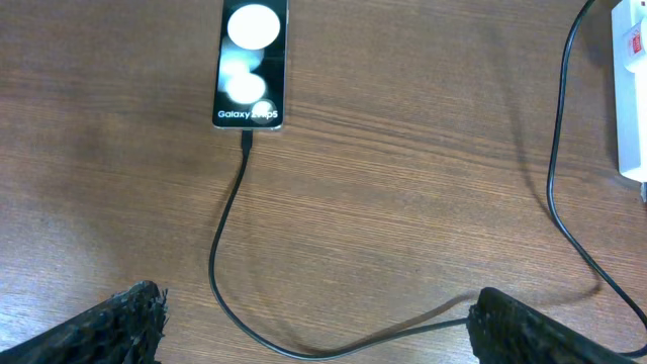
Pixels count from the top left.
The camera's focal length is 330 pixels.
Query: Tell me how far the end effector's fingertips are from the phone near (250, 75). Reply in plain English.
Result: Around 0.296 m to the phone near (250, 75).
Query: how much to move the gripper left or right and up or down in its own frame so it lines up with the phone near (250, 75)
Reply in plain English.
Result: It's 0.076 m to the left and 0.030 m up in the gripper's frame.
